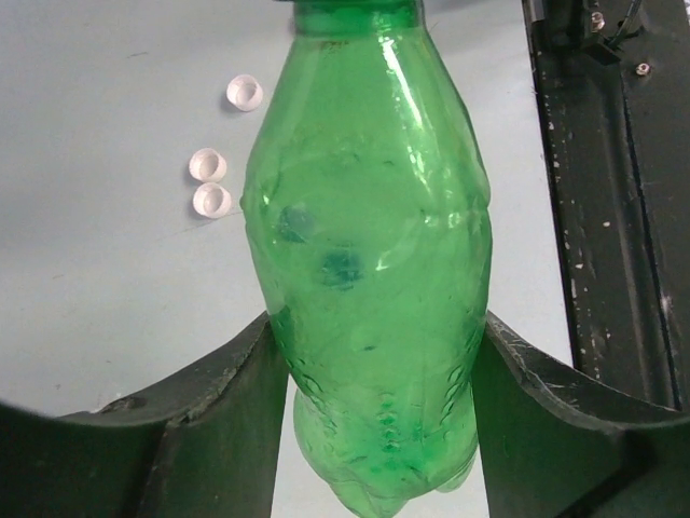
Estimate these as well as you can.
Okay, so there's the green bottle. Is the white bottle cap at x=211, y=202 closer to the camera than that, or farther?
=> farther
Is the white bottle cap at x=211, y=202 too wide for gripper fingers that max out at 2 cm? Reply YES or NO.
=> YES
which way does the green bottle need to move to get to the white bottle cap at x=211, y=202? left or right?
=> left
